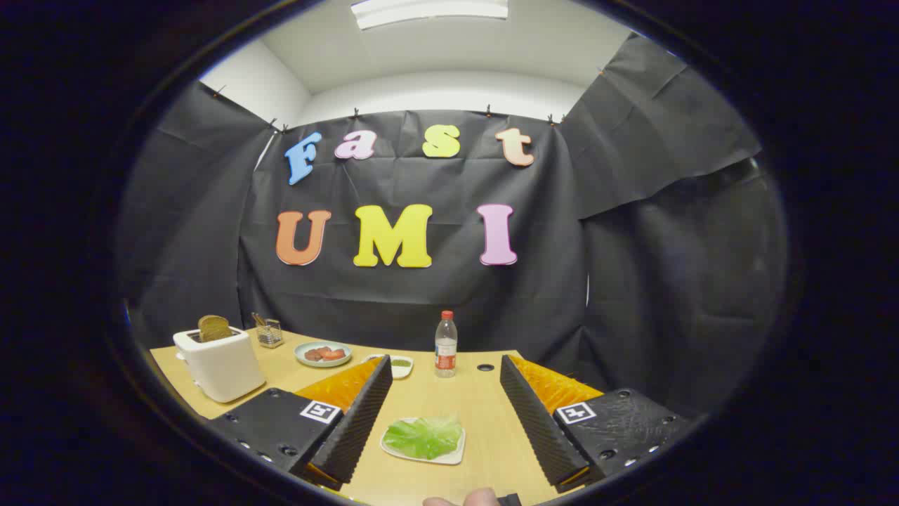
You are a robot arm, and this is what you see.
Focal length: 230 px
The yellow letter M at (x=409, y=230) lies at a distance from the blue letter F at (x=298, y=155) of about 36.5in.
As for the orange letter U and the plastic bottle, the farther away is the orange letter U.
